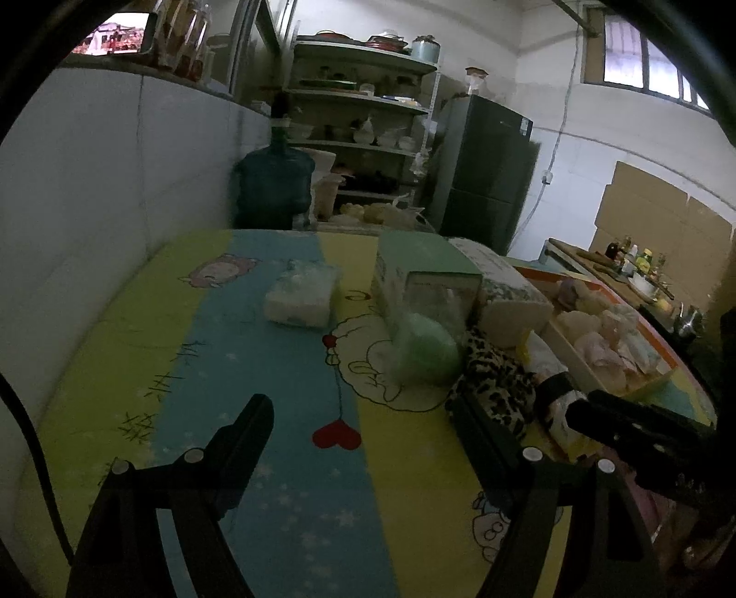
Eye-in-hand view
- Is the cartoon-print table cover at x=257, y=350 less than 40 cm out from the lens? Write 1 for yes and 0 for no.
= 1
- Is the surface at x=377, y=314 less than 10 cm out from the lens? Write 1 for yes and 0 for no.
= 0
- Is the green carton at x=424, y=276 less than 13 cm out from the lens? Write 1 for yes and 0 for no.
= 0
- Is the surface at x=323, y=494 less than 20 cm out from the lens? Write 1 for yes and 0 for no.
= 1
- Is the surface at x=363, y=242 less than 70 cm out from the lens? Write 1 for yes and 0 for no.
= 1
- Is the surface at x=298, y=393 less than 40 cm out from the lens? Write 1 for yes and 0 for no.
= 1
